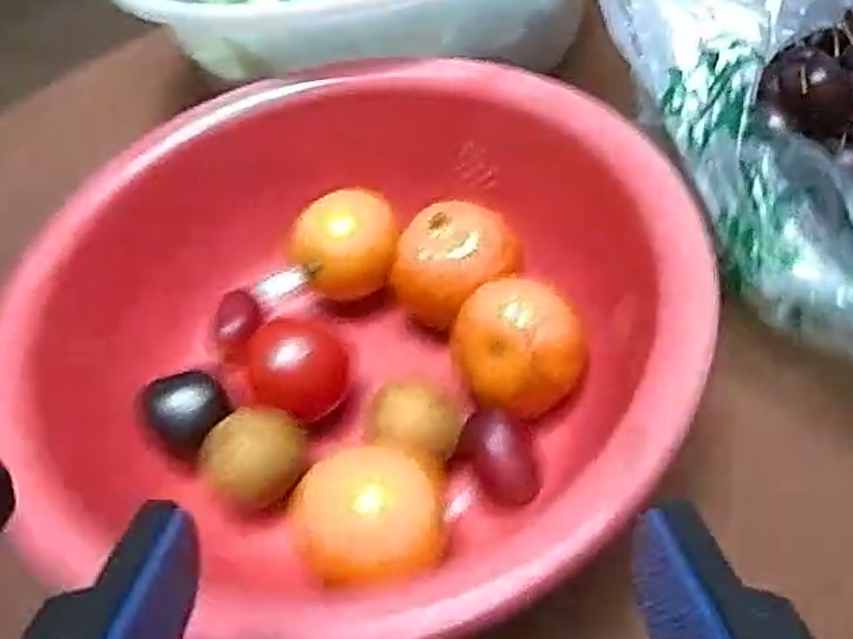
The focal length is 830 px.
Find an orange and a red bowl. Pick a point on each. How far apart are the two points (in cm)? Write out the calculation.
Orange: pixel (519, 348), depth ≈ 21.5 cm
Red bowl: pixel (113, 299), depth ≈ 24.4 cm
Gap across the image ≈ 12.1 cm
Depth gap = 24.4 - 21.5 = 2.9 cm
Straight-line distance = sqrt(gap across the image^2 + depth gap^2) = sqrt(12.1^2 + 2.9^2) = 12.4 cm
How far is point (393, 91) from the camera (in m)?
0.262
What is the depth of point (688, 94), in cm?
22.4
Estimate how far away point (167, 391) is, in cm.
23.0
